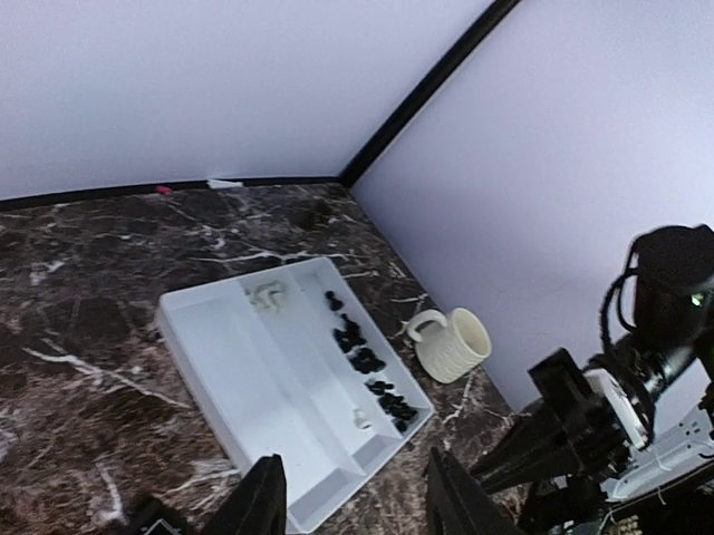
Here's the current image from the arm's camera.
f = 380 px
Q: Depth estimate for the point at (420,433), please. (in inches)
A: Approximately 19.3 inches
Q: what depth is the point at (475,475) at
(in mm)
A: Approximately 226 millimetres
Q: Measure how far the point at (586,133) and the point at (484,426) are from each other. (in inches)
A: Approximately 21.5 inches
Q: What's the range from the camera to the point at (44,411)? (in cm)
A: Approximately 23.6 centimetres
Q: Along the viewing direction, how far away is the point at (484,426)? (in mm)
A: Approximately 586 millimetres
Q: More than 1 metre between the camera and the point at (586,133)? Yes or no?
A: No
